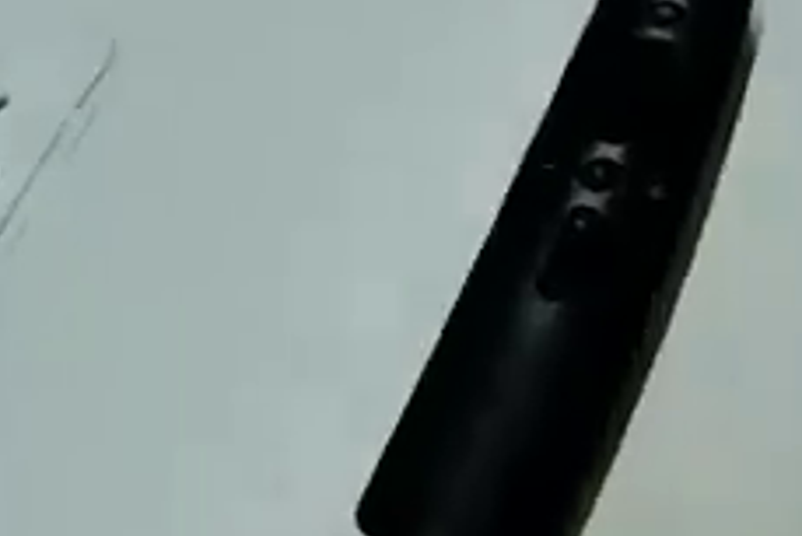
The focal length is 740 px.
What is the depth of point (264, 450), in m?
0.165
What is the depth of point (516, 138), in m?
0.186
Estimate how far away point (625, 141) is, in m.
0.159
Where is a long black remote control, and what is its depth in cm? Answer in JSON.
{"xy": [499, 453], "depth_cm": 13.8}
